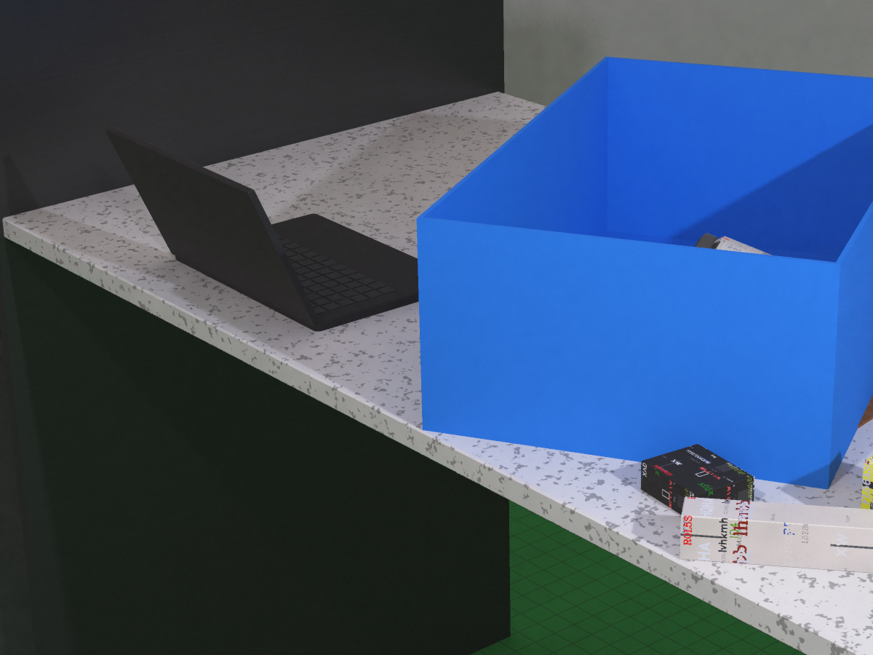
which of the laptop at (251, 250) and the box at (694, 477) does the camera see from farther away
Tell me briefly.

The laptop is deeper.

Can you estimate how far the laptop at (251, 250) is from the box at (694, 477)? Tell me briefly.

Approximately 2.1ft.

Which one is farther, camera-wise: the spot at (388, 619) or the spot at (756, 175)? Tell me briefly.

The more distant is the spot at (388, 619).

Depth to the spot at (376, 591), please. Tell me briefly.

Looks like 10.8ft.

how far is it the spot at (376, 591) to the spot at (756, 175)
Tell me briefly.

Just about 3.6ft.

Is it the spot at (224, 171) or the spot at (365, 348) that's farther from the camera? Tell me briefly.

The spot at (224, 171), by depth.

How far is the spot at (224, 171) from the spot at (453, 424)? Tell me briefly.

Around 2.9ft.

